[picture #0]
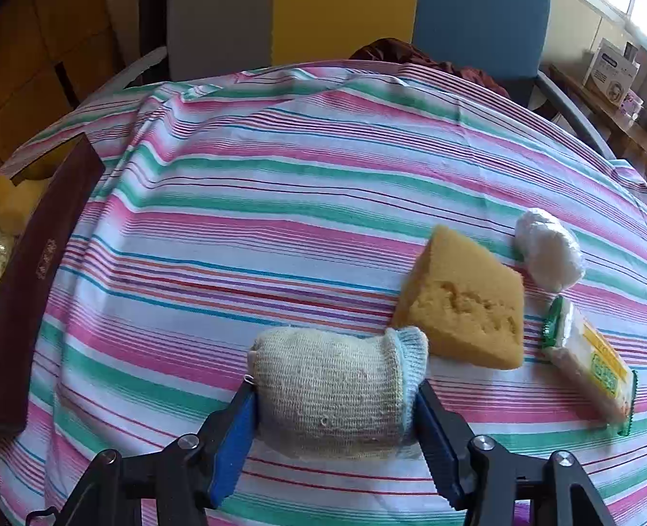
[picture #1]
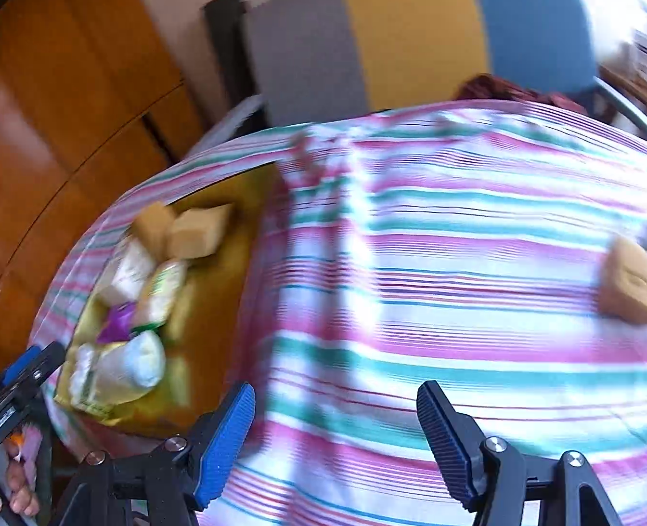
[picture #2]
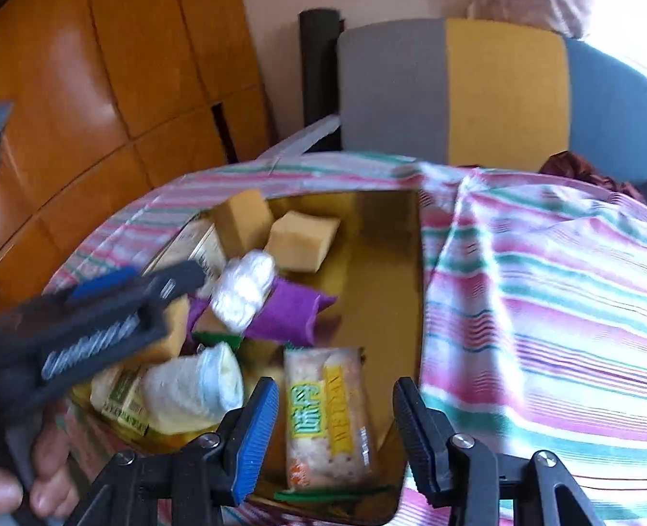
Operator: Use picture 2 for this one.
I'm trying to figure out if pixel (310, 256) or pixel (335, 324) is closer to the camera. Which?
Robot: pixel (335, 324)
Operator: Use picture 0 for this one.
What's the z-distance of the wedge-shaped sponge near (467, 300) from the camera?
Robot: 5.2 inches
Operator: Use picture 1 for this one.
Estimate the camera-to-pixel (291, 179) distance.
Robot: 14.6 inches
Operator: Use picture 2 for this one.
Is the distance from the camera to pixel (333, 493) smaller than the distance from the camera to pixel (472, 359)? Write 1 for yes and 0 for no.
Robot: 1
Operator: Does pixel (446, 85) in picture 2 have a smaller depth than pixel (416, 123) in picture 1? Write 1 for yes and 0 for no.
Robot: 0
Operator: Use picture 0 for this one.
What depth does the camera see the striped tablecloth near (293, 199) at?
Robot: 8.1 inches
